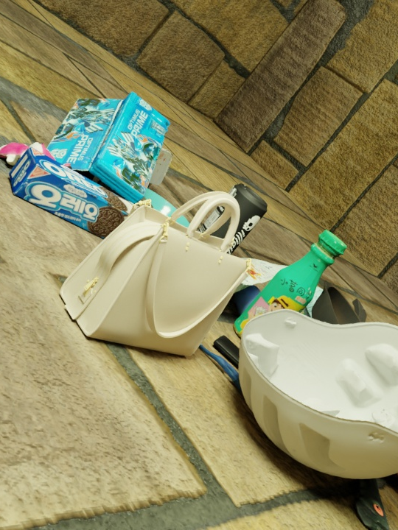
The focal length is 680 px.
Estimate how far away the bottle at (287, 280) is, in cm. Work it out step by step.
Opposite edges: (334, 234), (240, 335)
Actual size ≈ 21.1 cm
Size in the image = sqrt((334 - 240)^2 + (335 - 234)^2) = 138 px
Depth = focal length * actual size / size in the image = 680 * 21.1 / 138 = 104.0 cm
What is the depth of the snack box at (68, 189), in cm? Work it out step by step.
Opposite edges: (16, 160), (115, 228)
Actual size ≈ 17.1 cm
Size in the image = sqrt((115 - 16)^2 + (228 - 160)^2) = 120 px
Depth = focal length * actual size / size in the image = 680 * 17.1 / 120 = 96.9 cm
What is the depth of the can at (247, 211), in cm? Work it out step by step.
Opposite edges: (253, 190), (213, 236)
Actual size ≈ 11.8 cm
Size in the image = sqrt((253 - 213)^2 + (236 - 190)^2) = 61 px
Depth = focal length * actual size / size in the image = 680 * 11.8 / 61 = 131.5 cm
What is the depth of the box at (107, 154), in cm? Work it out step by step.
Opposite edges: (67, 113), (156, 163)
Actual size ≈ 16.6 cm
Size in the image = sqrt((156 - 67)^2 + (163 - 113)^2) = 102 px
Depth = focal length * actual size / size in the image = 680 * 16.6 / 102 = 110.7 cm
